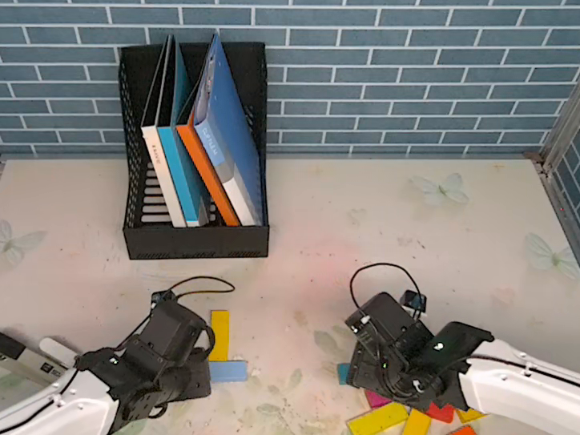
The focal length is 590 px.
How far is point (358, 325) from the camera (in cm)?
69.8
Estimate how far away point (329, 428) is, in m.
0.88
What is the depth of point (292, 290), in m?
1.06
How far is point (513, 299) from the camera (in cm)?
103.6
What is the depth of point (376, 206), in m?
1.17
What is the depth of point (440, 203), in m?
1.18
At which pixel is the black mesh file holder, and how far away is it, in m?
(195, 164), 0.920 m
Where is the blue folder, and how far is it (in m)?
(231, 149), 0.965 m
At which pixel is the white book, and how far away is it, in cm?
(154, 139), 86.0 cm
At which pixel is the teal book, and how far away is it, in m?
(181, 160), 0.898 m
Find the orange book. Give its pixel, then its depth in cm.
(229, 219), 101.3 cm
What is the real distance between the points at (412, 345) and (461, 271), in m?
0.45
